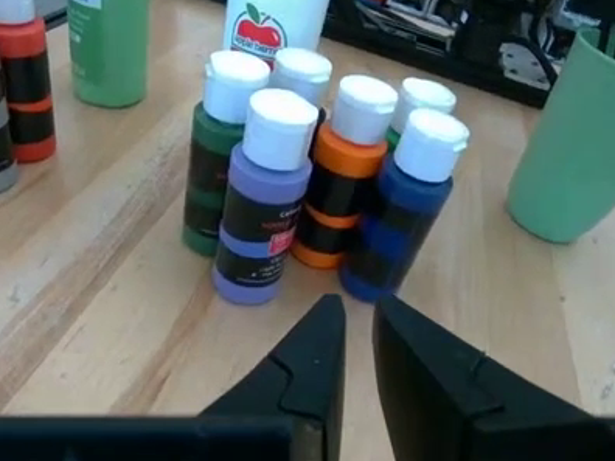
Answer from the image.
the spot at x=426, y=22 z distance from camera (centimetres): 62.2
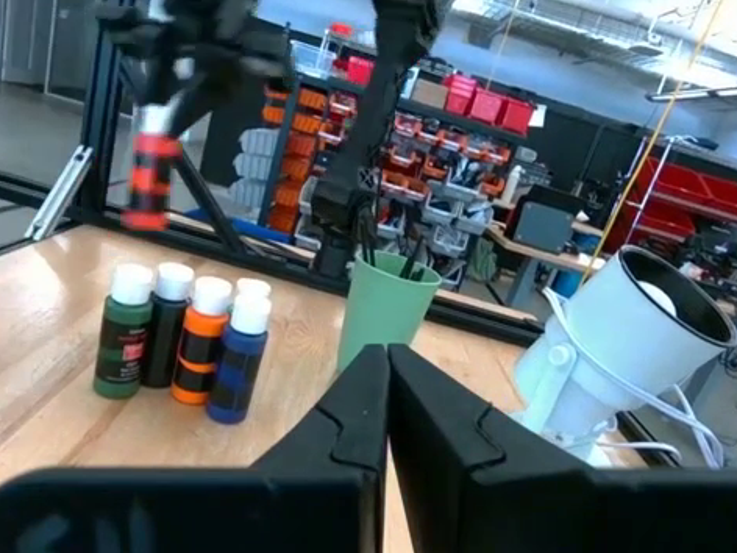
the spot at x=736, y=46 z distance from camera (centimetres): 406.0
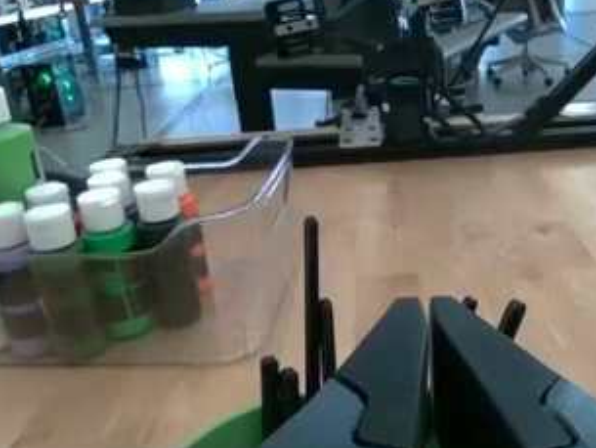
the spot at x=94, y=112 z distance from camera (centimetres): 450.1
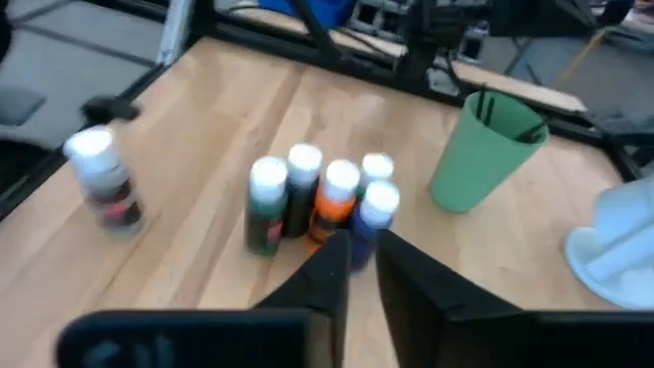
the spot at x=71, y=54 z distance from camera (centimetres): 176.8
